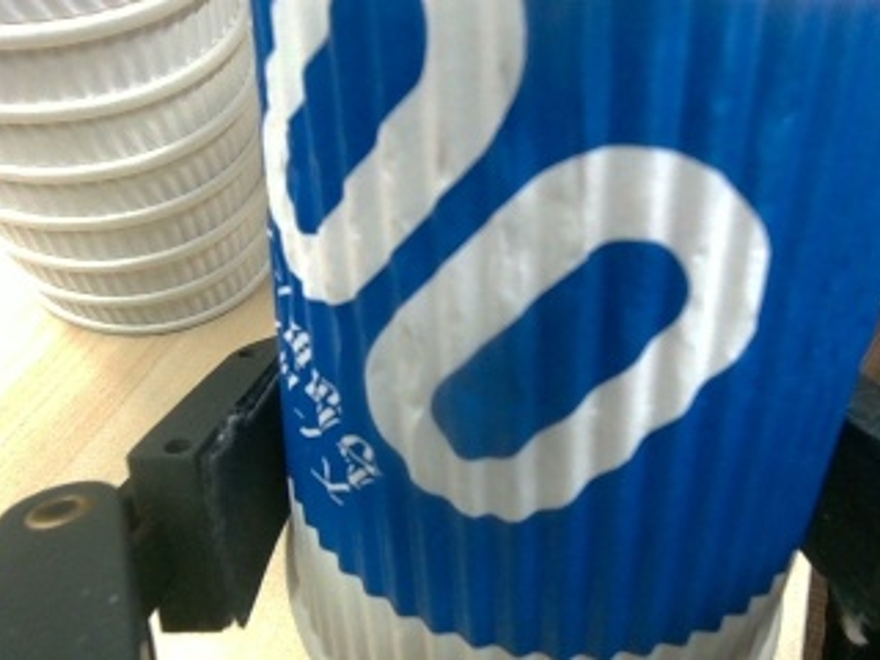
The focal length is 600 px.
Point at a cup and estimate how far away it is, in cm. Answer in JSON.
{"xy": [595, 185], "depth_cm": 4.2}
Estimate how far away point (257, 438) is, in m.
0.074
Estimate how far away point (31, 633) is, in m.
0.046
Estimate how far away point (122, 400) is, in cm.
16.2
